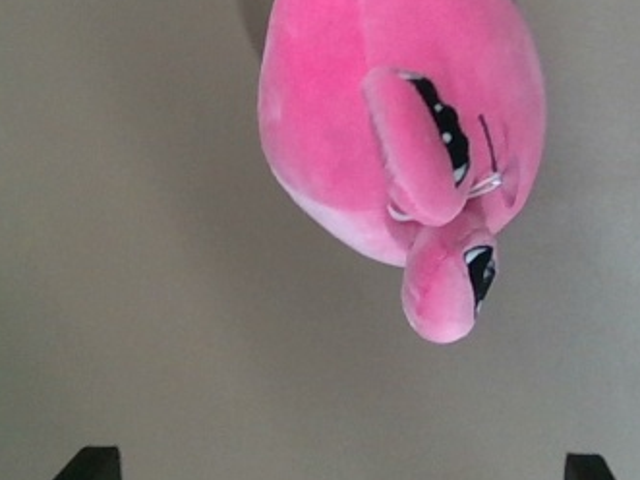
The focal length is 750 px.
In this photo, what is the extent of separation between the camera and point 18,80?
505 mm

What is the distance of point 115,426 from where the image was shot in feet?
2.184

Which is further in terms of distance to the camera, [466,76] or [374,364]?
[374,364]

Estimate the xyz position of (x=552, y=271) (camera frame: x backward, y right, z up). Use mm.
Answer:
(-495, 157, -22)

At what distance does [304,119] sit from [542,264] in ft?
0.739

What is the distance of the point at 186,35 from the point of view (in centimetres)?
46.3

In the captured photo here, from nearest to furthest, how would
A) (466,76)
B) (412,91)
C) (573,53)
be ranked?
(412,91)
(466,76)
(573,53)

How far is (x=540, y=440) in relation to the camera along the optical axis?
0.576 meters

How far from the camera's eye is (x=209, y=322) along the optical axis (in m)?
0.581

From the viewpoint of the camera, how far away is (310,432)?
621mm

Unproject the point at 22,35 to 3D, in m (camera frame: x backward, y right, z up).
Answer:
(-0.487, -0.187, 0.129)

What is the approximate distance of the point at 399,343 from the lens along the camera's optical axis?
55.3 cm

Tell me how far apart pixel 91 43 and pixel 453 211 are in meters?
0.295

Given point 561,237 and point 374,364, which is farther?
point 374,364

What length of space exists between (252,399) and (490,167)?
0.345 metres

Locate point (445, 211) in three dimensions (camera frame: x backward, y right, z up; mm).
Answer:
(-285, 49, 11)

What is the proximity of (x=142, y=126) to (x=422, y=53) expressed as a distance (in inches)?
9.72

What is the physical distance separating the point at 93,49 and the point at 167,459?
1.200 feet

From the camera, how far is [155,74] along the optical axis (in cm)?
48.2

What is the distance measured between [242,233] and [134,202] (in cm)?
7.9

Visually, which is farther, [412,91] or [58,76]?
[58,76]

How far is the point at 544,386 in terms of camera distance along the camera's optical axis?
546 mm

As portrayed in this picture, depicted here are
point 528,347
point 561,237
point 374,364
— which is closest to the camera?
point 561,237
